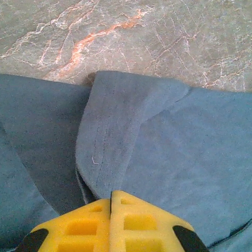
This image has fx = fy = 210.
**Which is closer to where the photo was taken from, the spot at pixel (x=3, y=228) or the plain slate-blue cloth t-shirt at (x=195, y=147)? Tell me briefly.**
The spot at pixel (x=3, y=228), by the look of it.

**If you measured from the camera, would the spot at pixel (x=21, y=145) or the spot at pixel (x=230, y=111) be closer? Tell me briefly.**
The spot at pixel (x=21, y=145), by the look of it.

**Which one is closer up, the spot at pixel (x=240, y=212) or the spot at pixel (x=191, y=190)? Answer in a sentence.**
That would be the spot at pixel (x=191, y=190).

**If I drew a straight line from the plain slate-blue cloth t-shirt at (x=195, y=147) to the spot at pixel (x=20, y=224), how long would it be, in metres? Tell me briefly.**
Approximately 0.208m.

